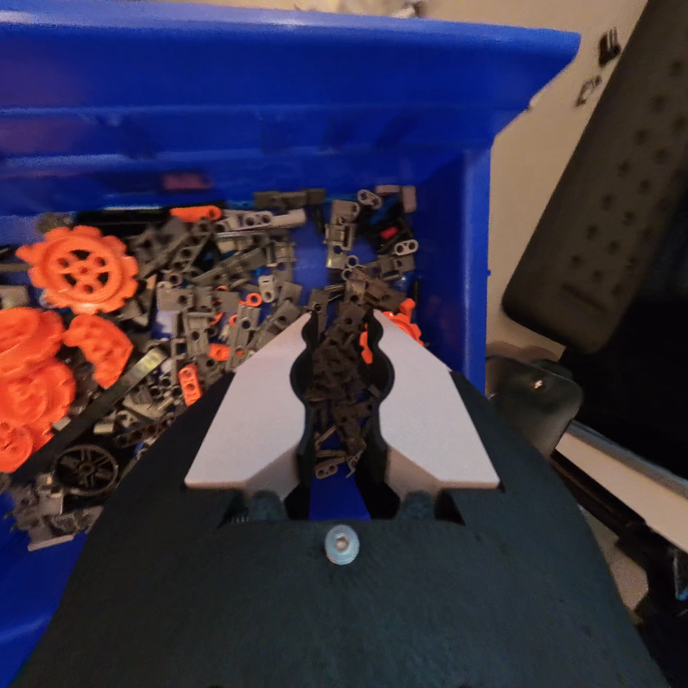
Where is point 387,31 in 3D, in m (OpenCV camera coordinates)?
(0.011, -0.077, 0.071)

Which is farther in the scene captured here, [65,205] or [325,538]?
[65,205]

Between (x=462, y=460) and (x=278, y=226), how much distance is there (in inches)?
5.53

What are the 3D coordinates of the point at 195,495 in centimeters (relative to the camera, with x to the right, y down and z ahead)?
(-3.1, 3.2, 6.0)

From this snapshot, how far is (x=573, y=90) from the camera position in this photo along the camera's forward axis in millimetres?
191

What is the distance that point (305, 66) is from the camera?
76 mm

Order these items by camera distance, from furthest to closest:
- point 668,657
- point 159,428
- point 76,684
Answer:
1. point 668,657
2. point 159,428
3. point 76,684

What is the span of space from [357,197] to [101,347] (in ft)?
0.509

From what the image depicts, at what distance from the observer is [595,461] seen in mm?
1396

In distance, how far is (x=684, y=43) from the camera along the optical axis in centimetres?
18.0

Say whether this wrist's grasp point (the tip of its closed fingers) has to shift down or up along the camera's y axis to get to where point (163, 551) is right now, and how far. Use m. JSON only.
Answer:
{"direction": "down", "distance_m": 0.052}

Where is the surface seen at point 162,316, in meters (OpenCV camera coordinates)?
(-0.102, -0.015, 0.163)

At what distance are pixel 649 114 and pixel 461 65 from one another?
20.4 centimetres

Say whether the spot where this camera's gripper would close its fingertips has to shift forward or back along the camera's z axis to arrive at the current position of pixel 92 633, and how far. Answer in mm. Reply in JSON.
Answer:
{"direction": "back", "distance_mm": 111}

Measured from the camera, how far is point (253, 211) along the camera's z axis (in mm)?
158

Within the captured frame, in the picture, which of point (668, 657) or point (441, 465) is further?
point (668, 657)

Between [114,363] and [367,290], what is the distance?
142mm

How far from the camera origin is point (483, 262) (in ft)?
0.490

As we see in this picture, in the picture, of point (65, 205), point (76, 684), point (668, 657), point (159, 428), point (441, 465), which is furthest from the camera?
point (668, 657)

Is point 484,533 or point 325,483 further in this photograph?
point 325,483

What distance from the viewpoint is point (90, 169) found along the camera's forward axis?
4.18 inches

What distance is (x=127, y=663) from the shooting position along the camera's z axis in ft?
0.124

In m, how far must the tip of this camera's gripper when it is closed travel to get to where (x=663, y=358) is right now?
0.232

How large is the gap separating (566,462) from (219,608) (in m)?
0.350

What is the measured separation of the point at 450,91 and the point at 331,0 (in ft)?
0.380

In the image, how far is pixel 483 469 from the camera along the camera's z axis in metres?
0.065

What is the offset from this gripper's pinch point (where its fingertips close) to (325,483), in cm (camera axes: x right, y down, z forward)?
(-1.3, 11.2, 4.9)
